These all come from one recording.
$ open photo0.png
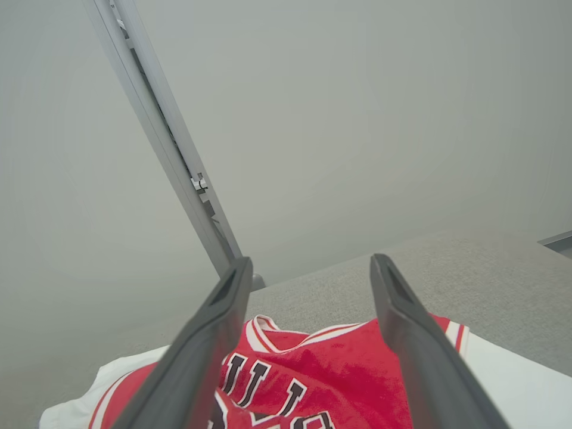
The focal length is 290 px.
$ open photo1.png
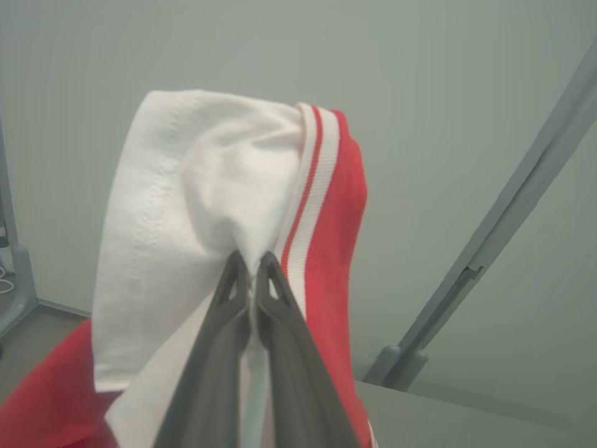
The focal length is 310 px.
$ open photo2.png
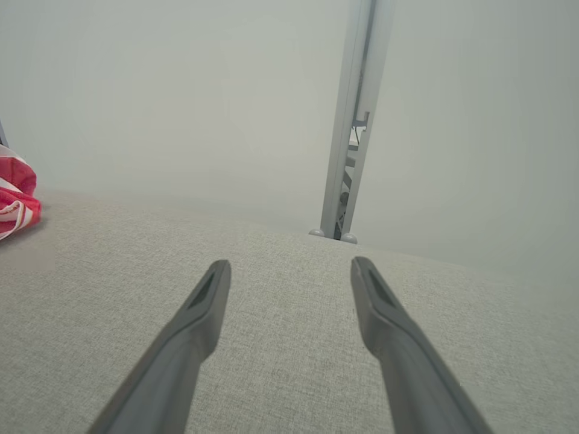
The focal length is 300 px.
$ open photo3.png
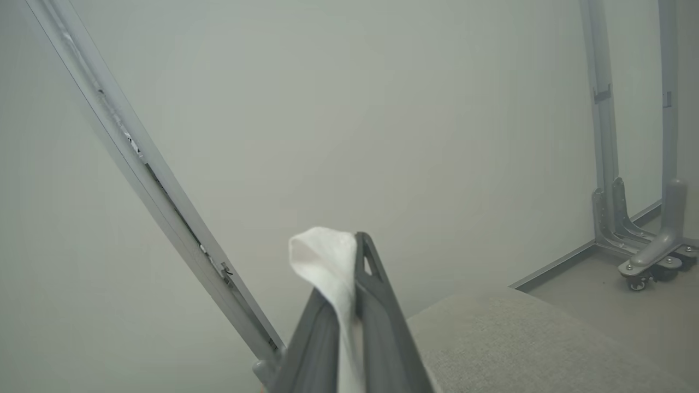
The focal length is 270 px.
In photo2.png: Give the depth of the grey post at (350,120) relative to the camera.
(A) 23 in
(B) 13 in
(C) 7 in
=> A
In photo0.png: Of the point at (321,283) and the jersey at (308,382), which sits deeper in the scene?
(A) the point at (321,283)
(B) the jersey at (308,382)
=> A
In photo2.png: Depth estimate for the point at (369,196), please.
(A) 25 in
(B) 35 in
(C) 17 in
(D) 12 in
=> A
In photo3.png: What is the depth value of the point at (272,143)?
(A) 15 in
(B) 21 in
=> B
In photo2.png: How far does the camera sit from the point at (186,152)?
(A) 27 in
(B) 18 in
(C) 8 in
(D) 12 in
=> A
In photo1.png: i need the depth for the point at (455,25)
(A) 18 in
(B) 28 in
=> A
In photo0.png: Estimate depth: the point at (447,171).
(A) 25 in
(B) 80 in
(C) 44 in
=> A
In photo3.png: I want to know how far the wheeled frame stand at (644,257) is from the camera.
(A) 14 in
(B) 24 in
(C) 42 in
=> B
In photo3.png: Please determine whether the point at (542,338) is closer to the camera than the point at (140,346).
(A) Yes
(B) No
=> A
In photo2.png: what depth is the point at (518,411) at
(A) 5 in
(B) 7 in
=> B
